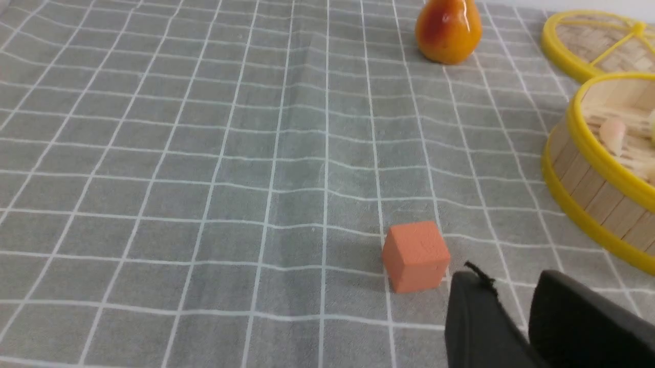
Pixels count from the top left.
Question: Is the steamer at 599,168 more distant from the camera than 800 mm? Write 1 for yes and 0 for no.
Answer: 0

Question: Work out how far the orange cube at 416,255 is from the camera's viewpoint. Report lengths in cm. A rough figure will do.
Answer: I'd estimate 32 cm.

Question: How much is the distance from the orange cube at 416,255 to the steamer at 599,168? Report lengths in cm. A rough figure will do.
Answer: Close to 18 cm.

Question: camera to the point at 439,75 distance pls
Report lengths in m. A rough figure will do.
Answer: It's roughly 0.55 m from the lens.

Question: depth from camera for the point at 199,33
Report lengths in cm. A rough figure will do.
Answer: Roughly 57 cm from the viewpoint.

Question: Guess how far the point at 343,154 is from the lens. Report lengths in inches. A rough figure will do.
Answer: Depth: 17 in.

